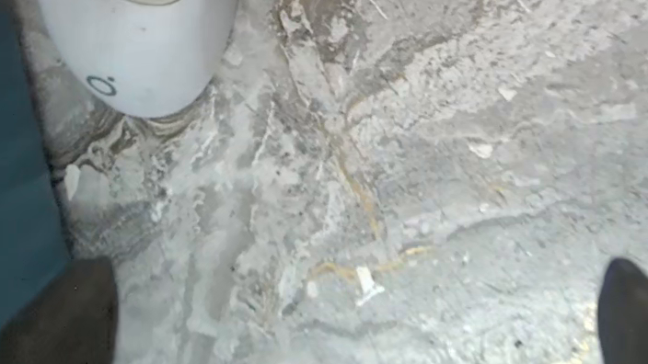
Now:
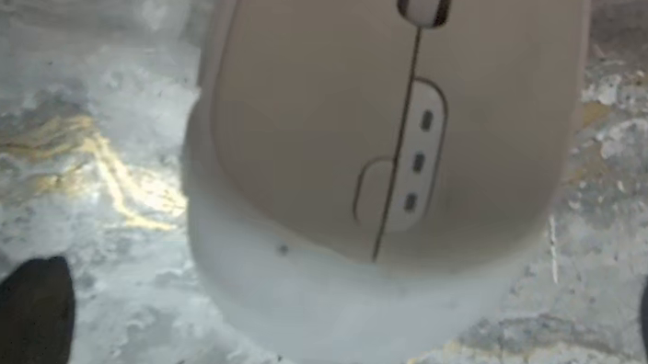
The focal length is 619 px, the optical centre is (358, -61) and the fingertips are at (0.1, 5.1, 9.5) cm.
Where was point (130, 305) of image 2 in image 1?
[189, 193]
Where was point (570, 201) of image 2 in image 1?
out of view
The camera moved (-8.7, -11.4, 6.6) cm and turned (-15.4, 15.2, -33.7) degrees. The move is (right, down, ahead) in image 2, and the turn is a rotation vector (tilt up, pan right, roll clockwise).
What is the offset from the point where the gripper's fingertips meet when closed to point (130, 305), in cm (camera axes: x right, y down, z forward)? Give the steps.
Match in image 1: (189, 193)
Lens distortion: small
With the camera's turn undone = (189, 193) rotated by (15.4, -15.2, 33.7) degrees = (-63, -151)
Disparity in y = -151 - 305 = -456 px
Pixels from centre = -151 - (-61) = -90 px
Depth = (focal length · move down - pixels from centre · move ahead) / disparity = (619 · (-11.4) - (-90) · 6.6) / (-456) = (-7056.6 - (-594)) / (-456) = -6462.6 / (-456) = 14.2 cm
Right of the camera ≈ -5.2 cm
Down from the camera ≈ 7.9 cm
From the fingertips = (right, down, depth) - fingertips = (-5.2, 7.9, 14.2) - (0.1, 5.1, 9.5) = (-5.3, 2.8, 4.7) cm
If I closed now, would that point be between the fingertips? no
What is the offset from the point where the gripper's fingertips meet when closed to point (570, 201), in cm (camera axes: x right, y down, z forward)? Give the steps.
Match in image 1: out of view, so can't triangulate
Estimated depth ≈ 13.4 cm
Right of the camera ≈ 4.6 cm
Down from the camera ≈ 5.3 cm
From the fingertips = (right, down, depth) - fingertips = (4.6, 5.3, 13.4) - (0.1, 5.1, 9.5) = (4.5, 0.2, 3.9) cm
If I closed now, would that point be between the fingertips? no
